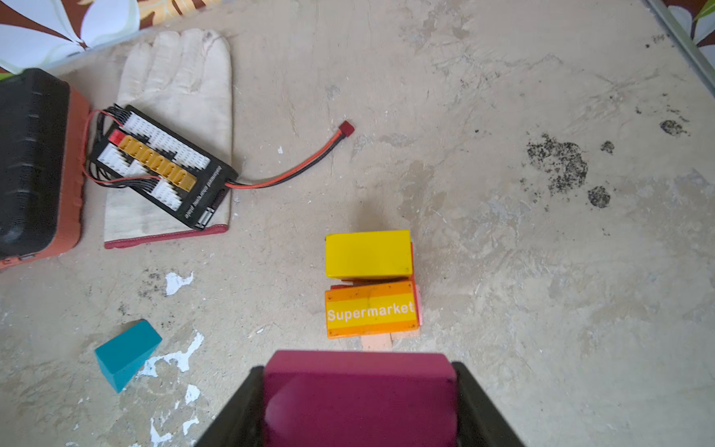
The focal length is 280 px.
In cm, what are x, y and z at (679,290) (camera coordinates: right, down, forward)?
(26.1, 5.1, 22.8)

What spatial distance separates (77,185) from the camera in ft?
0.985

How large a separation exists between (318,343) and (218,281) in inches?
4.50

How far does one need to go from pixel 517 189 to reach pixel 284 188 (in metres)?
0.226

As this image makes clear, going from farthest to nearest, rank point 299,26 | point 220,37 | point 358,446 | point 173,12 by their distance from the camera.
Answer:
point 173,12
point 299,26
point 220,37
point 358,446

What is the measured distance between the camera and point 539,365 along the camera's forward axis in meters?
0.225

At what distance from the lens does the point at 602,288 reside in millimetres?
234

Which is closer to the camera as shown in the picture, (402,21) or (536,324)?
(536,324)

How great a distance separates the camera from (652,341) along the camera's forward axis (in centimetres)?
22.2

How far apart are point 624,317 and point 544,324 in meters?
0.062

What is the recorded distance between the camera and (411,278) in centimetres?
19.0

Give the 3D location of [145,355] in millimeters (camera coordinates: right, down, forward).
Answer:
(-195, 114, 251)

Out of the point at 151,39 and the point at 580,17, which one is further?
the point at 151,39

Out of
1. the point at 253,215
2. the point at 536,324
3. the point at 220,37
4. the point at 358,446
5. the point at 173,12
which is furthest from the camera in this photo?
the point at 173,12

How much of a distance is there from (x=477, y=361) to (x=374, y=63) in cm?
29.9

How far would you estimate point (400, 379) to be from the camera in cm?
8.4

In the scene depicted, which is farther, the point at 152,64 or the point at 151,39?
the point at 151,39

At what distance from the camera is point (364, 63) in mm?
316

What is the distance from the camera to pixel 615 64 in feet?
0.931

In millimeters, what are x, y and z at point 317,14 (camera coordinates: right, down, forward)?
(-50, -242, 343)

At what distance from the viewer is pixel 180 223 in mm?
282

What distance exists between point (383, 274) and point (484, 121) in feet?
0.645

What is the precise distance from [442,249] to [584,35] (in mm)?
264
